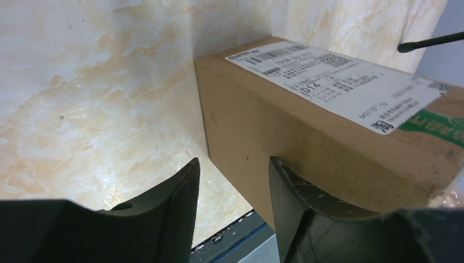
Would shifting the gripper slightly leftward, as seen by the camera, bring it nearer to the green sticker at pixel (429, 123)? No
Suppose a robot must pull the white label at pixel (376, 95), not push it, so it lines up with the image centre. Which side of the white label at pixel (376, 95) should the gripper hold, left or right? Left
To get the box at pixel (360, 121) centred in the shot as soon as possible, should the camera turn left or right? Right
